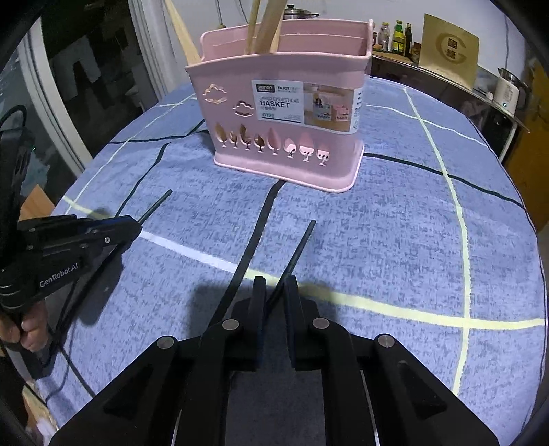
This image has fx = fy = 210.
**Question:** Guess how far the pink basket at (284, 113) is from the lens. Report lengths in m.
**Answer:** Maybe 0.13 m.

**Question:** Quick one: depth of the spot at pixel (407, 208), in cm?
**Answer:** The depth is 15 cm.

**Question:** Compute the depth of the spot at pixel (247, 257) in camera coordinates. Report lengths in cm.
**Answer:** 14 cm.

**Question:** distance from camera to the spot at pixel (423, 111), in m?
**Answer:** 0.26 m from the camera.

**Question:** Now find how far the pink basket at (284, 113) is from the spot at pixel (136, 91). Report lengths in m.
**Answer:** ~2.57 m

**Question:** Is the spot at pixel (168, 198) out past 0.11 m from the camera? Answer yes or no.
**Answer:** yes

